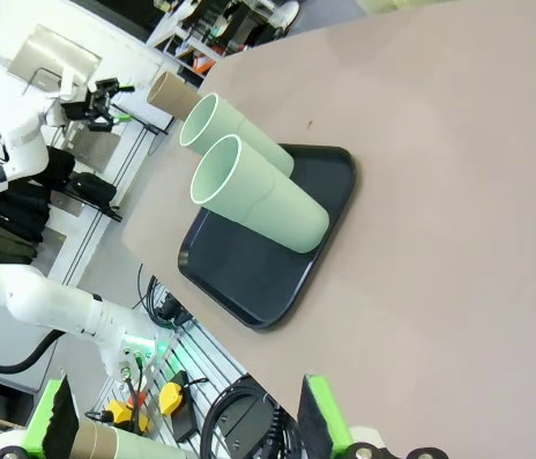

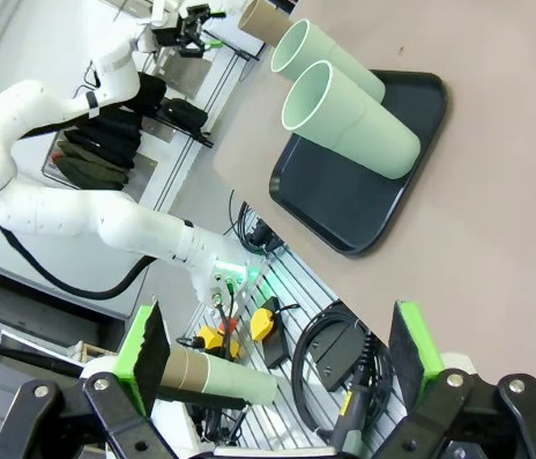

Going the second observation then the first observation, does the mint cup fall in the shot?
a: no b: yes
b
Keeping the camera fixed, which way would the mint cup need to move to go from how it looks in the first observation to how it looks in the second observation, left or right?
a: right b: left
a
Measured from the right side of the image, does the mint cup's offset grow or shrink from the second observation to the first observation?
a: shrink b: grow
b
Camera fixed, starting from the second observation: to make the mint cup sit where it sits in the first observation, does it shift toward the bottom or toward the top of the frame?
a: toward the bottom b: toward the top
a
